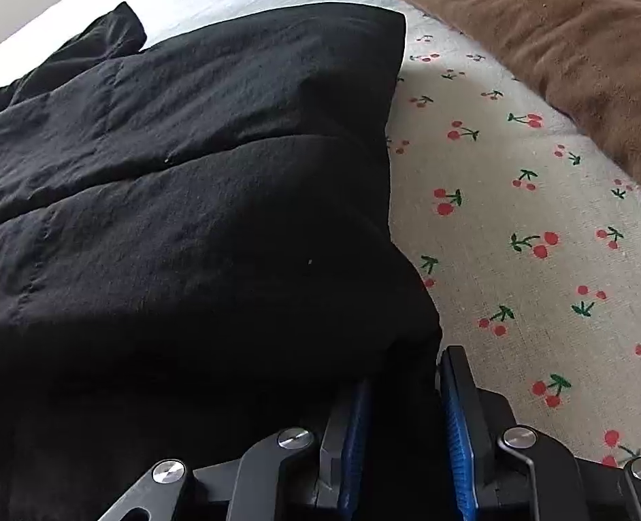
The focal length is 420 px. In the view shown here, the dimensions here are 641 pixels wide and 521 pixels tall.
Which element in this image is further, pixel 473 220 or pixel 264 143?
pixel 473 220

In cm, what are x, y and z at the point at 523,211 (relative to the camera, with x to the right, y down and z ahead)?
(8.3, -2.0, 15.6)

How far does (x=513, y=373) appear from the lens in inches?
4.71

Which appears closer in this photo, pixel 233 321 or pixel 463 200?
pixel 233 321

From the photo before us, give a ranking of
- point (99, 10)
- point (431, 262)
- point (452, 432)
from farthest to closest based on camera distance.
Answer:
point (99, 10), point (431, 262), point (452, 432)

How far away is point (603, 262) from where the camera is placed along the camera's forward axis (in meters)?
0.134

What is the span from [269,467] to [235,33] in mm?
172

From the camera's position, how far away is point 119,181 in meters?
0.126

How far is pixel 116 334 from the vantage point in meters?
0.094

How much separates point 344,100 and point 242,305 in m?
0.078

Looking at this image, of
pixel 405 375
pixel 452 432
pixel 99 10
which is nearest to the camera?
pixel 452 432

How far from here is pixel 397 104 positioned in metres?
0.211

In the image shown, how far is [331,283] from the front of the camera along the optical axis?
0.323 ft

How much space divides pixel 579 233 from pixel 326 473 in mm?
136

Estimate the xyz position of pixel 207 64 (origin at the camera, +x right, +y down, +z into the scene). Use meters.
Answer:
(-0.051, -0.081, 0.159)

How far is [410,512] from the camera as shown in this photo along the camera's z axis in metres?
0.089

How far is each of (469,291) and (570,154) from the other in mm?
95

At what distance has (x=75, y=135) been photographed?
15.4 cm

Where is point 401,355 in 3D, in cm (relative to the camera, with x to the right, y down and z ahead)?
(2.0, 2.4, 10.4)

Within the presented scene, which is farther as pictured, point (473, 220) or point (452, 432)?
point (473, 220)

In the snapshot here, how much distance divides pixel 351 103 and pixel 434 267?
6.6 cm

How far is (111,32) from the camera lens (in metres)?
0.286

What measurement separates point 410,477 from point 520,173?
0.137m
